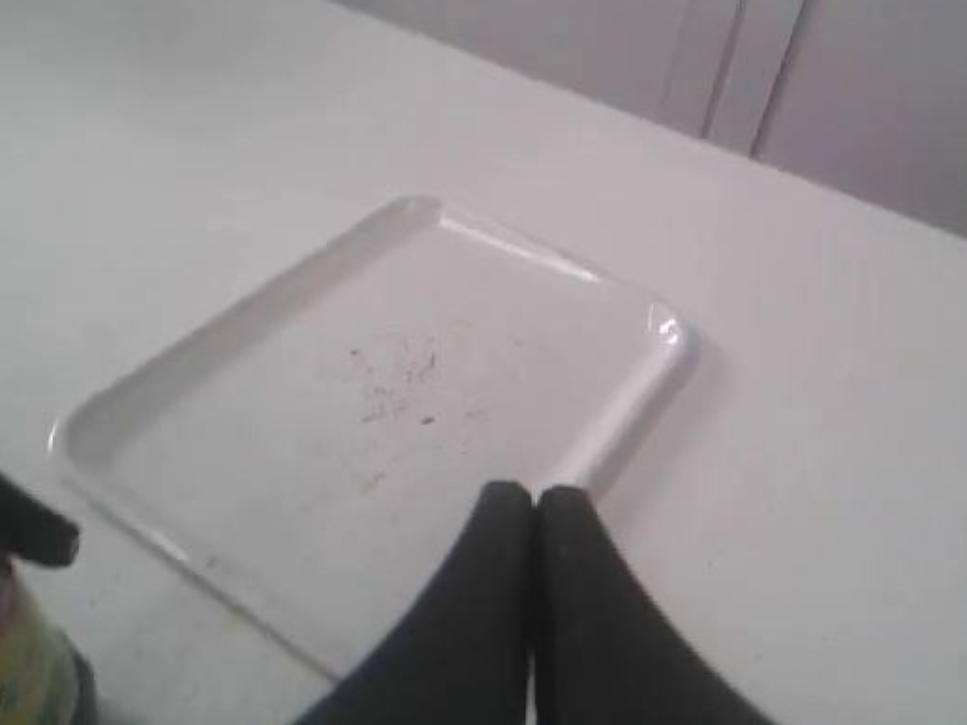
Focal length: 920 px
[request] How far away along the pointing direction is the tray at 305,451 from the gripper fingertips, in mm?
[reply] 256 millimetres
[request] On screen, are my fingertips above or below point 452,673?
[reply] above
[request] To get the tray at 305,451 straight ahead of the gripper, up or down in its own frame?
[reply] down
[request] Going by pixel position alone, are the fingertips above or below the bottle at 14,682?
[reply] above
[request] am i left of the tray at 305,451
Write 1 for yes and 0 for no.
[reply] 0
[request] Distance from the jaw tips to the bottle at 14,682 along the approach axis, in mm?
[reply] 83 millimetres
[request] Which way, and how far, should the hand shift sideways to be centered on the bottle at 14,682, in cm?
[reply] left: 12.6 centimetres
